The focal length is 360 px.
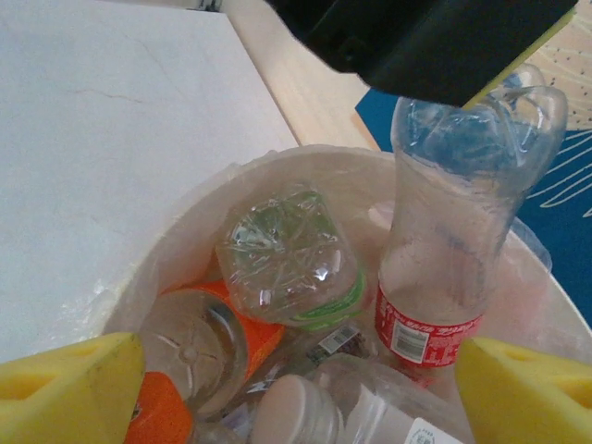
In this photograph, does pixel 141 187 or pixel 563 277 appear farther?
pixel 141 187

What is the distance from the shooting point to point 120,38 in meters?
0.542

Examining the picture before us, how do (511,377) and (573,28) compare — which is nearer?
(511,377)

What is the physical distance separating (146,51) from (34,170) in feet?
0.863

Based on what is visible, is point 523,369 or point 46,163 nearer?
point 523,369

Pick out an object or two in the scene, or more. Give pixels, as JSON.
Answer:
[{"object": "red-label bottle", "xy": [430, 277]}, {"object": "bottles", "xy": [287, 259]}]

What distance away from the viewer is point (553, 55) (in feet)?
1.030

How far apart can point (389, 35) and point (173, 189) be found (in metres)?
0.418

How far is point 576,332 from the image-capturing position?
0.687 ft

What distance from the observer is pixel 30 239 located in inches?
14.47

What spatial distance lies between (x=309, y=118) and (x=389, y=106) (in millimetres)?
155

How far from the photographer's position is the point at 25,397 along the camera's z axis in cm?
7.1

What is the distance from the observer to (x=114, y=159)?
449 mm

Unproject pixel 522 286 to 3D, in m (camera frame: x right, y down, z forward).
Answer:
(0.149, 0.042, 0.235)

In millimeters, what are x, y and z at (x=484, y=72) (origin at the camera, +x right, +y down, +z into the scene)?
(52, -41, 99)

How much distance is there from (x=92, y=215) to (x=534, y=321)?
0.425 m

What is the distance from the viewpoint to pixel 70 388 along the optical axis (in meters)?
0.066

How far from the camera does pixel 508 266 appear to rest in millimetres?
239
